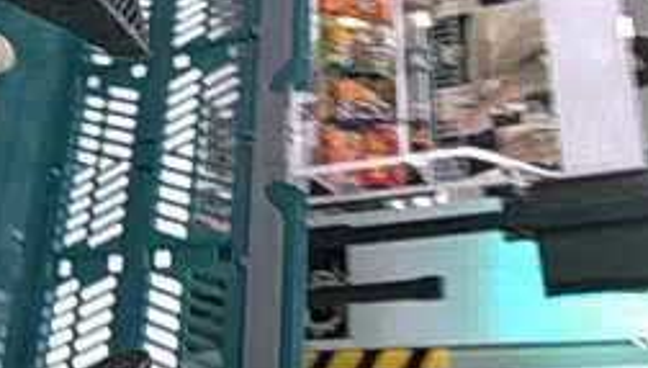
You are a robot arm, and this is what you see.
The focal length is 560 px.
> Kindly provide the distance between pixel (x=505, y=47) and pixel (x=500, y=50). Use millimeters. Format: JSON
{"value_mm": 24}
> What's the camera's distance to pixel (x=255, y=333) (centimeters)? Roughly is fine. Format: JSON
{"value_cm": 39}
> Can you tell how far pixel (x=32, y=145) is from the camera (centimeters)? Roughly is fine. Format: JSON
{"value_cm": 51}
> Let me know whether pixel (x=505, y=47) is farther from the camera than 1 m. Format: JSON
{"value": true}
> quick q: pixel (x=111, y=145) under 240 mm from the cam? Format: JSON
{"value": false}
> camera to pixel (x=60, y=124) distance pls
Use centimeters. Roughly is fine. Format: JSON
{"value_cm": 53}
